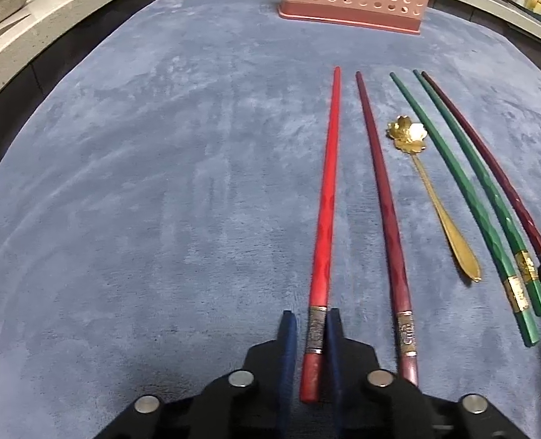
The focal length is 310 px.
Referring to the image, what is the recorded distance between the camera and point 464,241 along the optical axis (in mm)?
142

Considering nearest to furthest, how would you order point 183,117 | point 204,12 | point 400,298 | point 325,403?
point 325,403 < point 400,298 < point 183,117 < point 204,12

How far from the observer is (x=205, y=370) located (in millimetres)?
111

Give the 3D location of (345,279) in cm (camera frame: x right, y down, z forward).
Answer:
(3.3, 2.7, 13.4)

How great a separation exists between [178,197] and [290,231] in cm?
6.2

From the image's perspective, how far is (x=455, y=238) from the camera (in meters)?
0.144

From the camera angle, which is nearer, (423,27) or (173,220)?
(173,220)

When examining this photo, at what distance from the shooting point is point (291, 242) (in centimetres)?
14.4

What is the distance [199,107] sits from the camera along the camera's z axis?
204mm

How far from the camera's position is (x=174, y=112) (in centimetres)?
20.2

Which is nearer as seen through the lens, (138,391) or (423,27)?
(138,391)

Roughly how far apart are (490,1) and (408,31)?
56.6cm

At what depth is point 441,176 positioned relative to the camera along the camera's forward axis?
17.2cm

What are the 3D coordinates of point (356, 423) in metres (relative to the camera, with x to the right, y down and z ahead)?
(0.020, 0.049, 0.061)

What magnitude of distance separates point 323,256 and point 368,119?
113 mm

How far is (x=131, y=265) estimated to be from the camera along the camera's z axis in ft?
0.451

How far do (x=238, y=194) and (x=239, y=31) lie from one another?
22.9cm

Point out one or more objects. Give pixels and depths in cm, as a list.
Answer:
- bright red chopstick (327,193): 16.0 cm
- gold flower spoon (430,193): 16.3 cm
- dark red chopstick (383,209): 15.4 cm
